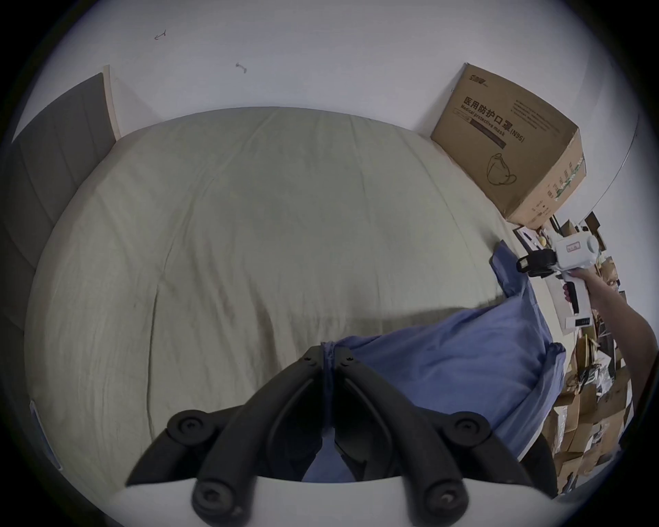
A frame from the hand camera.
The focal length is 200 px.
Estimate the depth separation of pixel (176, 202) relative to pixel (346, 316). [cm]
3.1 cm
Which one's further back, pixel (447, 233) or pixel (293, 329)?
Pixel (447, 233)
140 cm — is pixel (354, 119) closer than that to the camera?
Yes
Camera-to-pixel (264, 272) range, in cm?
21.4 cm
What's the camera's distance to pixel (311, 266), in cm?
23.0 cm
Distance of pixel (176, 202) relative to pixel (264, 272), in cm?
20.2 cm
